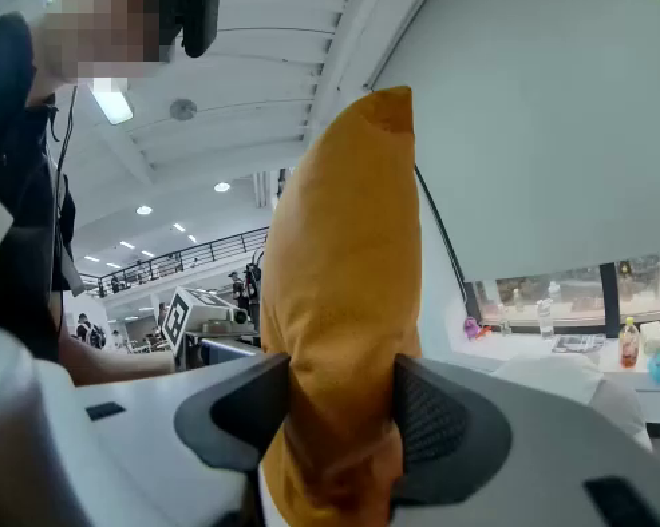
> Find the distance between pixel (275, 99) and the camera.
That's 1.674 m.
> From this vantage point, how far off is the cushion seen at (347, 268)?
About 0.086 m from the camera.
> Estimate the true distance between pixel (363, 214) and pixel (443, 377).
That's roughly 0.072 m.
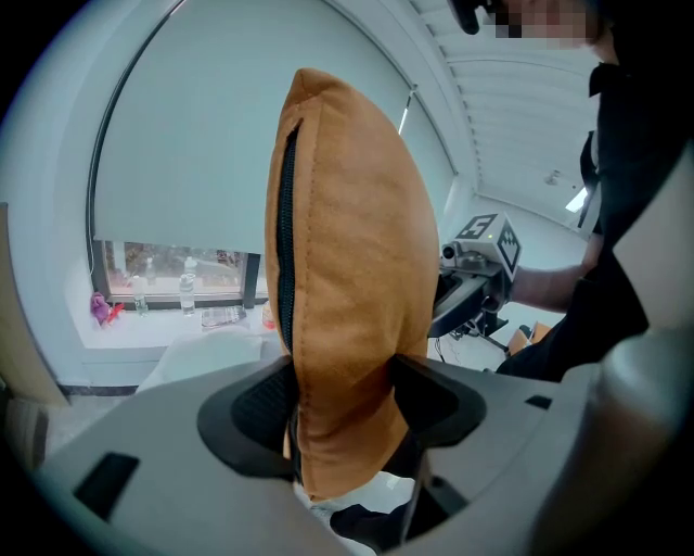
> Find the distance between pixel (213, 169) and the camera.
That's 0.558 m.
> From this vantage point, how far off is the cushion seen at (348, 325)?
About 0.074 m from the camera.
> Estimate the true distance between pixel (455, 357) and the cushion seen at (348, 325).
That's roughly 2.708 m.
